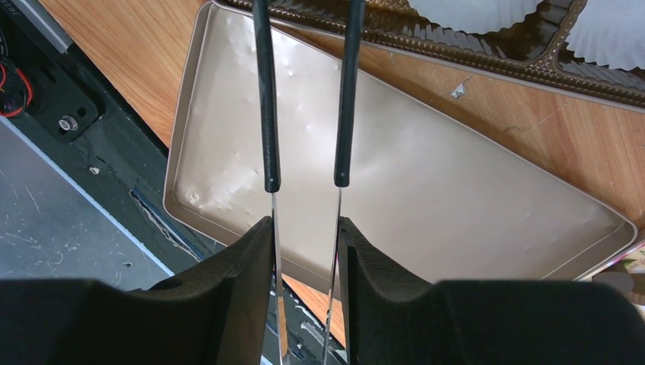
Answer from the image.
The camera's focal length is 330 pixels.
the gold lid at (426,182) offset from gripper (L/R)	8.5 centimeters to the right.
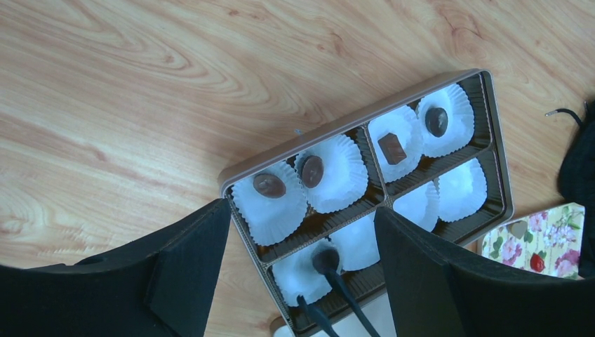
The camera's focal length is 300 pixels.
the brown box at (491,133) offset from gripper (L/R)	22.4 centimeters to the right.
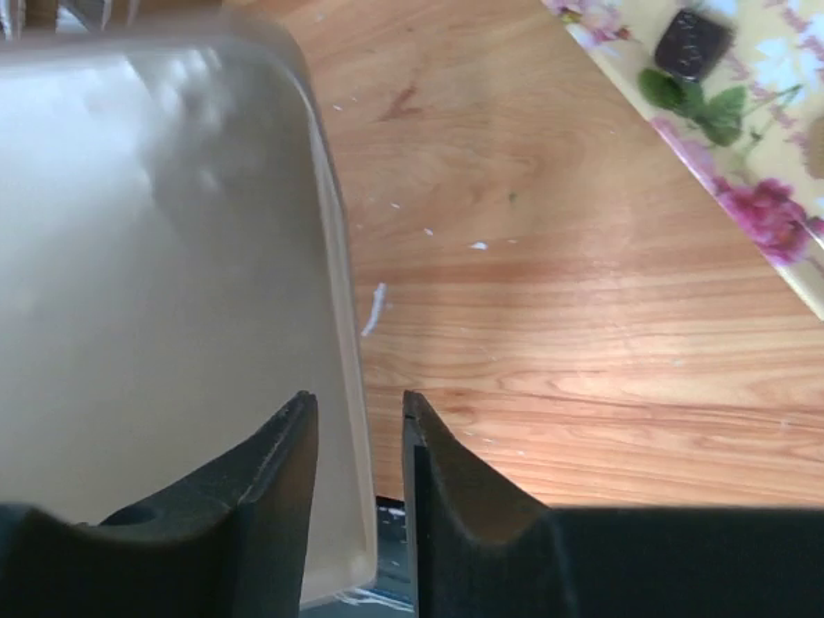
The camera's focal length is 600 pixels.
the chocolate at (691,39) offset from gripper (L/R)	10.2 centimeters to the right.
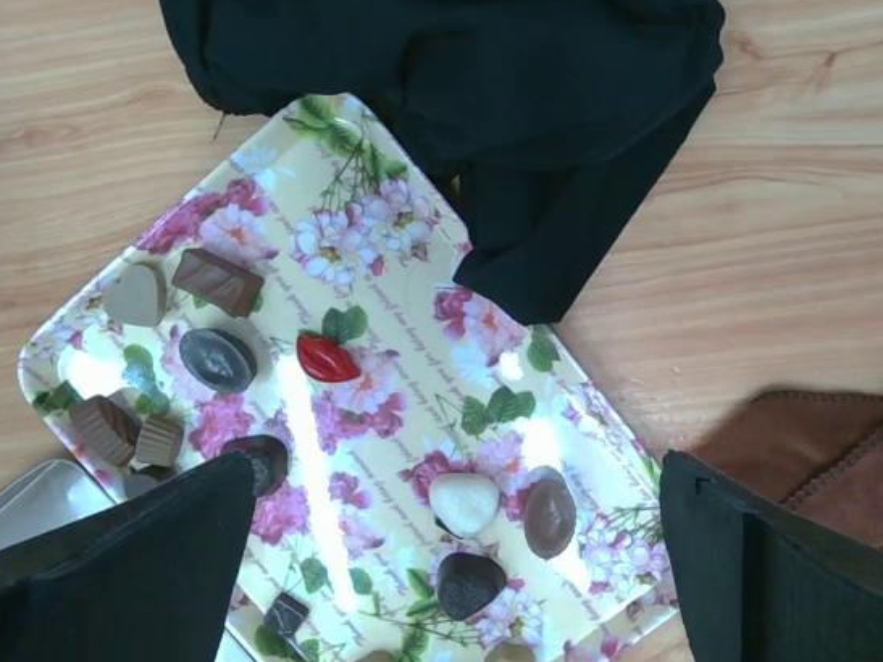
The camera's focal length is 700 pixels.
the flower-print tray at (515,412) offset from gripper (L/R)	2.1 centimeters to the right.
